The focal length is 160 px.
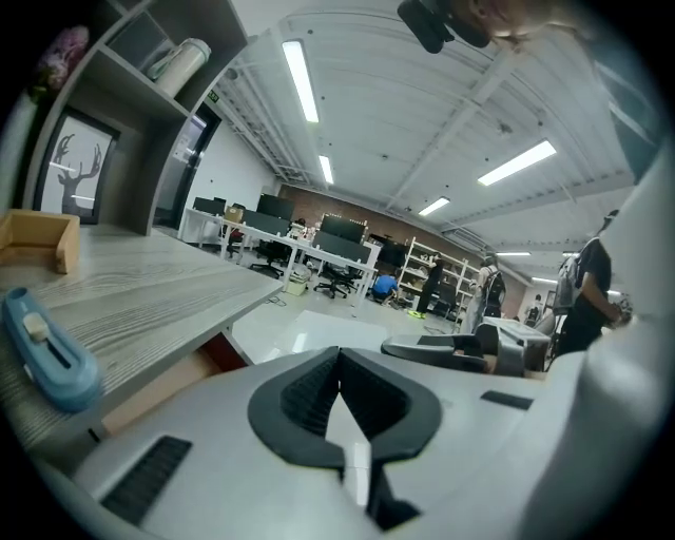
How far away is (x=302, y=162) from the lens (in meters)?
3.779

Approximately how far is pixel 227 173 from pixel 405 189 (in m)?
4.080

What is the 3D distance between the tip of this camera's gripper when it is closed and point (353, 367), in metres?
0.024

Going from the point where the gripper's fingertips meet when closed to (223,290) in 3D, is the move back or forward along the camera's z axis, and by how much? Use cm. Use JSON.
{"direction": "forward", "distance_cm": 5.2}

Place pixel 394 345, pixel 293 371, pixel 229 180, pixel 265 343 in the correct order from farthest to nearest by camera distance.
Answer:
1. pixel 229 180
2. pixel 265 343
3. pixel 394 345
4. pixel 293 371

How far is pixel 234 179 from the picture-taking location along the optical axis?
3.144 m

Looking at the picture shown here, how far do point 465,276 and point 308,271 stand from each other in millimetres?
4748

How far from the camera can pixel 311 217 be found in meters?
4.584

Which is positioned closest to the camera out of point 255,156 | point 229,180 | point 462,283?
point 229,180

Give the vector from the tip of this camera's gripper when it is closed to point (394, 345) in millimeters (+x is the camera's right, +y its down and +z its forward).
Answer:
(53, 26, 41)

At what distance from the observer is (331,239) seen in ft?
7.116

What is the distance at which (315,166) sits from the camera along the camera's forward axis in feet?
12.327

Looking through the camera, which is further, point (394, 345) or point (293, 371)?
point (394, 345)

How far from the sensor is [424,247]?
424.3cm

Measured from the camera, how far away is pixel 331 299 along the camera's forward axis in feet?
9.149

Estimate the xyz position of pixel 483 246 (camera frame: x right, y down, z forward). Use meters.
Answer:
(4.550, -0.706, 3.850)

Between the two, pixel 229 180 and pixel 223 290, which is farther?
pixel 229 180

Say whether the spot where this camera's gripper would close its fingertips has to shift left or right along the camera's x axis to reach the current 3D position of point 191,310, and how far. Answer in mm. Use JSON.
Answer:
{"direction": "left", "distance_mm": 129}

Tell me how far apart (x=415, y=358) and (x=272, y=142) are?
14.691 feet

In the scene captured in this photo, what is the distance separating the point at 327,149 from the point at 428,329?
13.927ft

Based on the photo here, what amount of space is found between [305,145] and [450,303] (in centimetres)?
440.4

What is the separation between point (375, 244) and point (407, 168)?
1933mm

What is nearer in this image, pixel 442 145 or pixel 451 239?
pixel 442 145

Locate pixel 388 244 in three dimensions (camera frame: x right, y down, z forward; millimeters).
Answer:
(1524, -722, 4433)

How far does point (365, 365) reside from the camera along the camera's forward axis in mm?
80

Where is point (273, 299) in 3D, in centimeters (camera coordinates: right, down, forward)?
(-78.1, 37.7, 191.6)

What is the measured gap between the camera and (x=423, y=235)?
4.394 m
